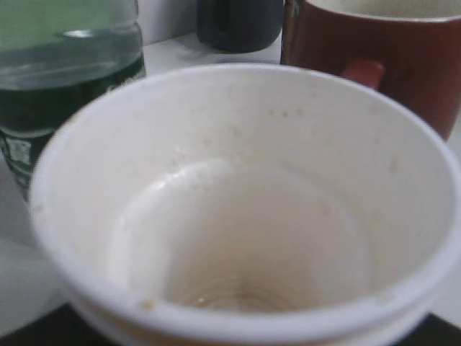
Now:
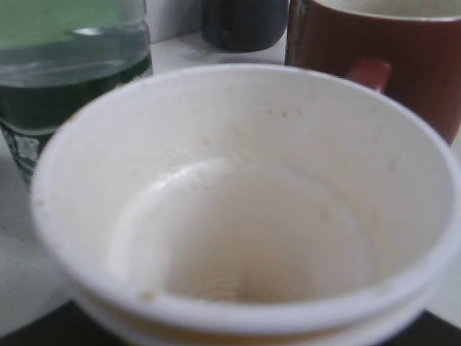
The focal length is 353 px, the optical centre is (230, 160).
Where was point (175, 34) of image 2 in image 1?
[170, 35]
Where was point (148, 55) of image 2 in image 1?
[140, 57]
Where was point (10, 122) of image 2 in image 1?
[2, 125]
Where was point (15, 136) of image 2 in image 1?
[7, 139]
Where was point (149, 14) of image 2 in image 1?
[142, 15]
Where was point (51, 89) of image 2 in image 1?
[43, 91]
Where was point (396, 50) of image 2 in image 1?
[390, 51]
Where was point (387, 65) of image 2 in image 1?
[381, 67]
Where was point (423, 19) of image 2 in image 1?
[417, 20]
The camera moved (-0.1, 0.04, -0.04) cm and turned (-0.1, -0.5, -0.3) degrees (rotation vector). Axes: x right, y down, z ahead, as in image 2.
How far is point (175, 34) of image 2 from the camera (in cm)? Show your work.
In image 1: (170, 35)
Lens distortion: small
Corrected for the turn = (170, 35) rotated by (0.1, 0.5, 0.3) degrees = (174, 34)
Disparity in x = 174 - 175 = -1 px, too small to triangulate
Depth ~ 40.2 cm
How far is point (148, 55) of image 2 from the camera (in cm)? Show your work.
In image 1: (140, 57)
Lens distortion: small
Corrected for the turn = (140, 57) rotated by (0.1, 0.5, 0.3) degrees = (144, 56)
Disparity in x = 144 - 148 = -4 px, too small to triangulate
Depth ~ 12.7 cm
